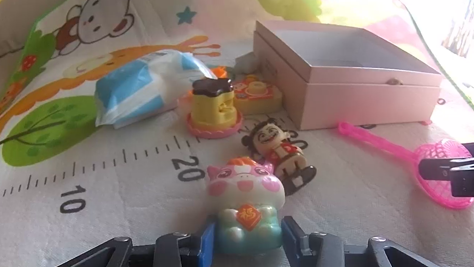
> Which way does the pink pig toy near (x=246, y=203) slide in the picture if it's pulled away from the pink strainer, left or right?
left
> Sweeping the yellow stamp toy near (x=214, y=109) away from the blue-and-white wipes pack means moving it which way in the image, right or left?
right
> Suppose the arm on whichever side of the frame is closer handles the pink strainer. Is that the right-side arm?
yes
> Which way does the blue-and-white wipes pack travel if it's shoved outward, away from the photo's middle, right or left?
left
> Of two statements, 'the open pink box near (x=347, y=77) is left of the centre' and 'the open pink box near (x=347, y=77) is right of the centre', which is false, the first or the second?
the first
